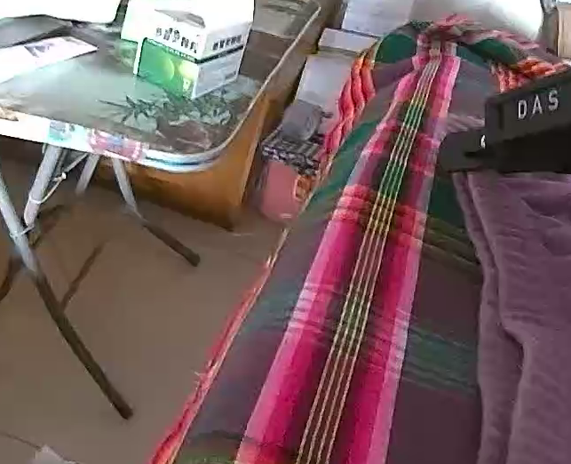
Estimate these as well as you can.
Q1. Which of the two, the spot at pixel (x=527, y=34) or the folding table near (x=155, y=134), is further from the camera?
A1. The spot at pixel (x=527, y=34).

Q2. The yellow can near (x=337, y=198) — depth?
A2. Not visible.

Q3. Which of the spot at pixel (x=543, y=113) or the spot at pixel (x=173, y=286) is the shorter distance from the camera?
A3. The spot at pixel (x=543, y=113).

